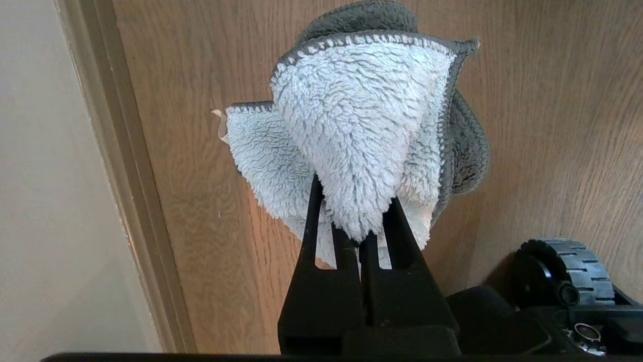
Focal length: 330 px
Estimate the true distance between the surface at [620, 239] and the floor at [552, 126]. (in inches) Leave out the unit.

9.9

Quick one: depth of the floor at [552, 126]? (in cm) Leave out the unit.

45.2

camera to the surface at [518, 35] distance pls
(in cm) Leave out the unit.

40.5

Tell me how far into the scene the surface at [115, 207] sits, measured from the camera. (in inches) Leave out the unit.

17.4

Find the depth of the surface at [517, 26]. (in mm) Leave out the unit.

401

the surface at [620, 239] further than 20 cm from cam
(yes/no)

yes

